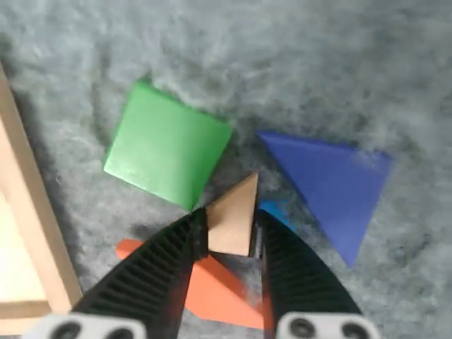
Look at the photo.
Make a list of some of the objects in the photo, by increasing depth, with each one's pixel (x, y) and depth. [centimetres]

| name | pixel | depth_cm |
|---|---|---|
| green square block | [165, 147] | 11.0 |
| blue triangle block | [341, 187] | 11.4 |
| blue triangle block | [272, 207] | 12.6 |
| orange block | [214, 293] | 13.1 |

